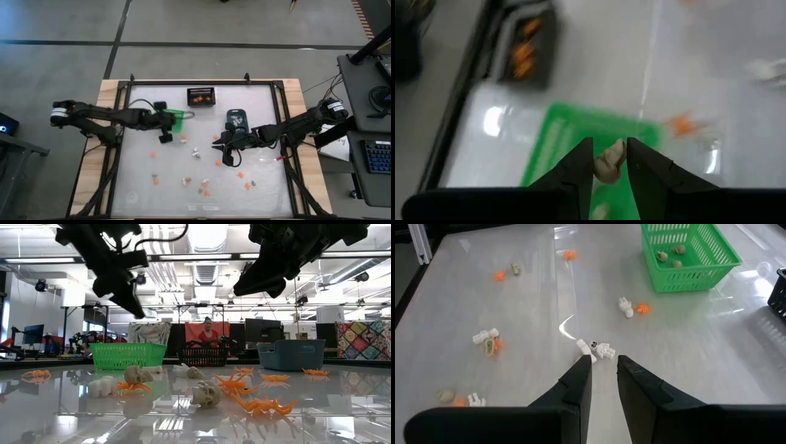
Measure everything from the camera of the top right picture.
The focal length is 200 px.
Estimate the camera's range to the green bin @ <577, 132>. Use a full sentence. The green bin @ <577, 132> appears at a camera distance of 23.3 cm.
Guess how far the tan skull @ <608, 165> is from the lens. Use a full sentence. In camera coordinates, the tan skull @ <608, 165> has a depth of 10.7 cm.
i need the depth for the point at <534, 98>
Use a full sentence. In camera coordinates, the point at <534, 98> has a depth of 28.0 cm.
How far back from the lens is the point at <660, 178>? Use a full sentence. The range from the camera to the point at <660, 178> is 6.5 cm.
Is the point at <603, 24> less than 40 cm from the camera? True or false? true
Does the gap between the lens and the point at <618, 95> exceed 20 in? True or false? false
